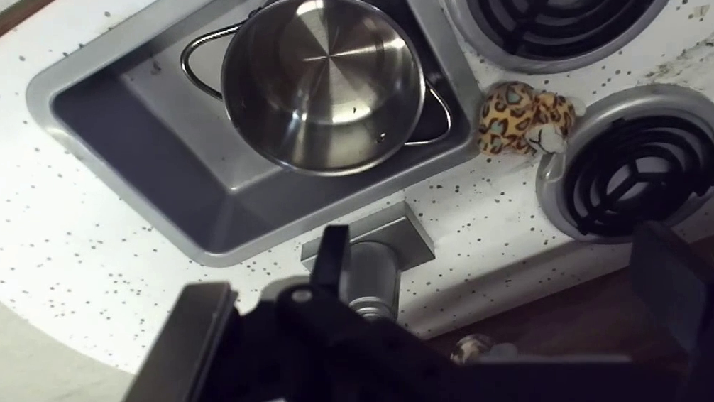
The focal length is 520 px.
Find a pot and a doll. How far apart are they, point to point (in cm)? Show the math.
Pot: pixel (323, 84), depth ≈ 35.1 cm
Doll: pixel (515, 118), depth ≈ 32.5 cm
Difference across the image ≈ 12.7 cm
Depth difference = 35.1 − 32.5 = 2.6 cm
Total distance = √(difference across the image² + depth difference²) = √(12.7² + 2.6²) = 13.0 cm
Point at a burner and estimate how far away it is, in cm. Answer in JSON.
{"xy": [636, 171], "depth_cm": 36.6}
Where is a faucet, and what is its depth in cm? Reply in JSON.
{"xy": [375, 282], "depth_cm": 37.5}
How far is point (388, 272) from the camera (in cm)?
39.0
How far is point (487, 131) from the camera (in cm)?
33.0
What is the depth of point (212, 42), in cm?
33.6
